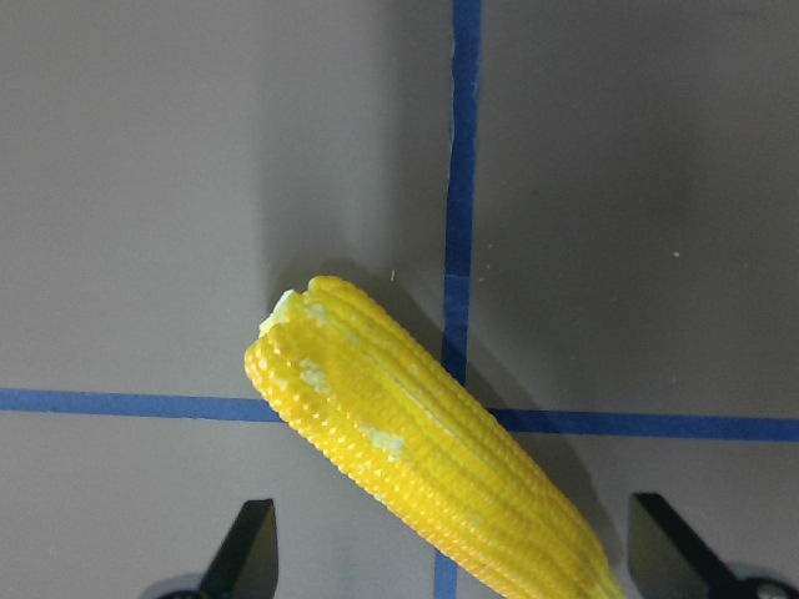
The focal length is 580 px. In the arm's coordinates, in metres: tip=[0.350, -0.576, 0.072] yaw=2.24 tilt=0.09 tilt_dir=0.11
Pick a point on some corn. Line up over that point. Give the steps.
Corn: at (342, 373)
Going straight down, the gripper lands at: (445, 459)
Gap right in the image ≈ -0.032 m
Gap up in the image ≈ 0.030 m
Image right, in the arm's axes = (cos(yaw), sin(yaw)) = (cos(2.24), sin(2.24)) = (-0.620, 0.784)
Image up, in the arm's axes = (-sin(yaw), cos(yaw)) = (-0.784, -0.620)
Move = gap right × image right + gap up × image up = -0.032 × (-0.620, 0.784) + 0.030 × (-0.784, -0.620) = (-0.004, -0.044) m
Target = tip + move = (0.350, -0.576) + (-0.004, -0.044) = (0.346, -0.620) m
Distance to move = √((-0.004)² + (-0.044)²) = 0.044 m
Lined up before moving (within 0.02 m)? 0.044 ≥ 0.02, so no
